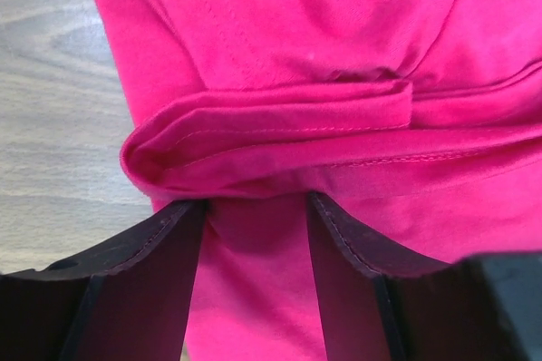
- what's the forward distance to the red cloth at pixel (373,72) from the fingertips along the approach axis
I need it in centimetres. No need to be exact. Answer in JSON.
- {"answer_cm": 2}
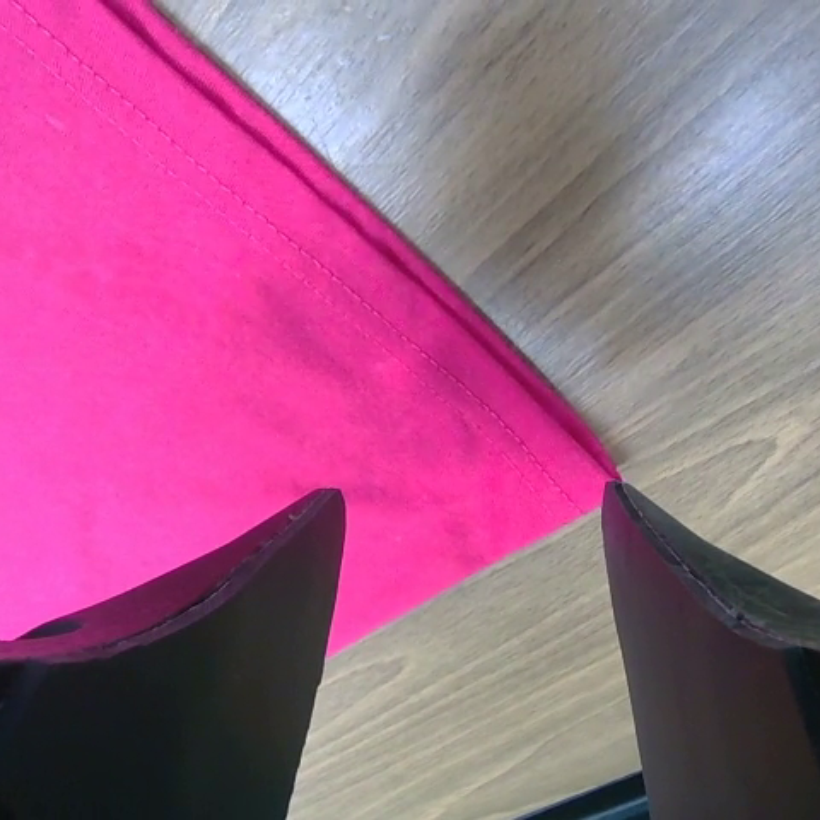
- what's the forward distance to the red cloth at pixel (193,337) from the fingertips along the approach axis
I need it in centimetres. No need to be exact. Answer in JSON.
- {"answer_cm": 5}
